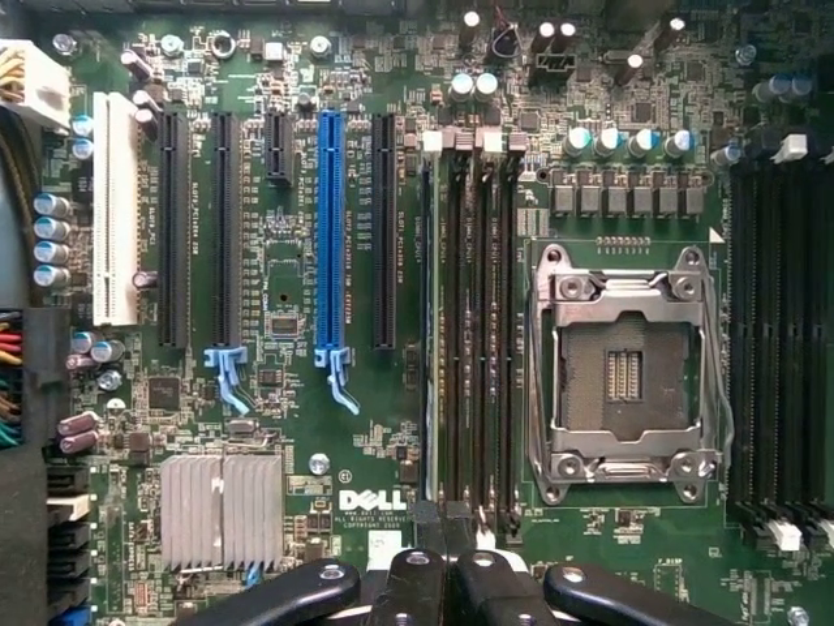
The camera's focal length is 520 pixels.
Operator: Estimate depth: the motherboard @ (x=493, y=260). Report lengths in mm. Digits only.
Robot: 203
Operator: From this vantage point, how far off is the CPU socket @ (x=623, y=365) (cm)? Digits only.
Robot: 20.4
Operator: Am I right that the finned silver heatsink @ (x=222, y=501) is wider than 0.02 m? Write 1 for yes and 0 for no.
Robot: 1
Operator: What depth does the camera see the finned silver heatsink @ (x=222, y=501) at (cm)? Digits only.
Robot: 19.6
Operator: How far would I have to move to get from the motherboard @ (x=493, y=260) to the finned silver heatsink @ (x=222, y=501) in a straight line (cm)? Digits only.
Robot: 14.0
